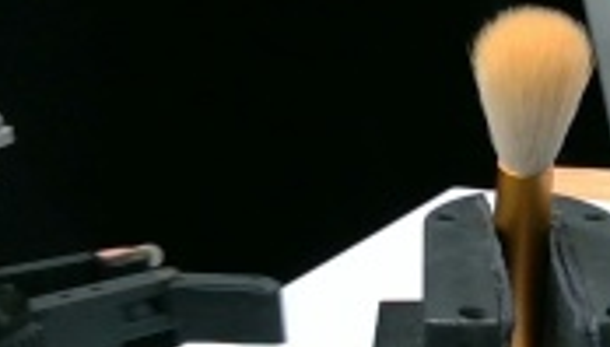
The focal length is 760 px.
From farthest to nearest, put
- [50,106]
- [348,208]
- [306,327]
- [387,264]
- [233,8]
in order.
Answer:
1. [348,208]
2. [233,8]
3. [50,106]
4. [387,264]
5. [306,327]

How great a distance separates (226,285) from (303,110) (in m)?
1.275

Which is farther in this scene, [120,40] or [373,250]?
[120,40]

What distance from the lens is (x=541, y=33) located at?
0.269 feet

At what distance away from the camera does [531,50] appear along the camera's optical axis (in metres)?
0.082

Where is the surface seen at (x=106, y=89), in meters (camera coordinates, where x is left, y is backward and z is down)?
(0.325, -1.388, -0.141)

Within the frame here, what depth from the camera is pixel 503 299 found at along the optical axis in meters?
0.080

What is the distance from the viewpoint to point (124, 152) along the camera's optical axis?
1404 mm

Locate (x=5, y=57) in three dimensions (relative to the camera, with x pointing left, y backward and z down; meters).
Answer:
(0.461, -1.323, -0.180)

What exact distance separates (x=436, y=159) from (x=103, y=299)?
144.3 centimetres

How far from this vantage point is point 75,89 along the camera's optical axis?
4.484 feet

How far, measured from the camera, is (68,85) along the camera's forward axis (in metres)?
1.364

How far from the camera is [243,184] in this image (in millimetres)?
1497

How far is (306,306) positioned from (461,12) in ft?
4.136

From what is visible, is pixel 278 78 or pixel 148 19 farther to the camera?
pixel 278 78

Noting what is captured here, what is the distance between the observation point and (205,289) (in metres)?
0.280

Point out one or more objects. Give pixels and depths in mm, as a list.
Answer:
- brush (527, 124): 86 mm

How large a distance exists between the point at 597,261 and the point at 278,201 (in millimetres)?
1444
